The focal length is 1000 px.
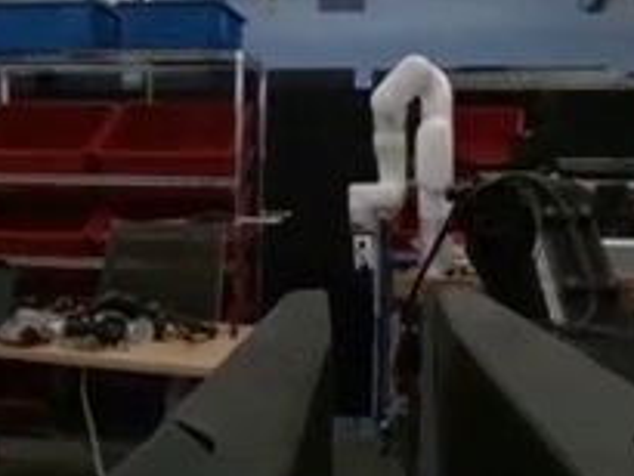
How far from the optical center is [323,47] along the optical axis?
5.082m

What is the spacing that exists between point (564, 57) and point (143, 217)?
2.455 meters

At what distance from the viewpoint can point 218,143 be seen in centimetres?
358.0

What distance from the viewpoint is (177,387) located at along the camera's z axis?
291.7 centimetres

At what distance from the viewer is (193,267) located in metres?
3.415

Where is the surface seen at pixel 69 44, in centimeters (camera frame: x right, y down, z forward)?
(-96.8, -75.6, 383.9)

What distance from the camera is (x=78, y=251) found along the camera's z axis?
11.810 ft

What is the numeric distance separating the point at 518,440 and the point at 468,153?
3663 millimetres

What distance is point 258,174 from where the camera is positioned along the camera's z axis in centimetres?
374.0

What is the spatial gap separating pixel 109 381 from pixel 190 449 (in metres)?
3.126

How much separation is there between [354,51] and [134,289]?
216.8 cm

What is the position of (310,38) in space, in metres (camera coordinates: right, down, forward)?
(-0.036, -1.027, 5.087)

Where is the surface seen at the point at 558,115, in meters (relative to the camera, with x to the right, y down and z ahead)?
(1.053, -0.540, 4.398)

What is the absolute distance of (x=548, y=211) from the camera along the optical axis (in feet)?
2.203

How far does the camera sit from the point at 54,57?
3.848 m

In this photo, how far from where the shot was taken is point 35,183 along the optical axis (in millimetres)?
3672
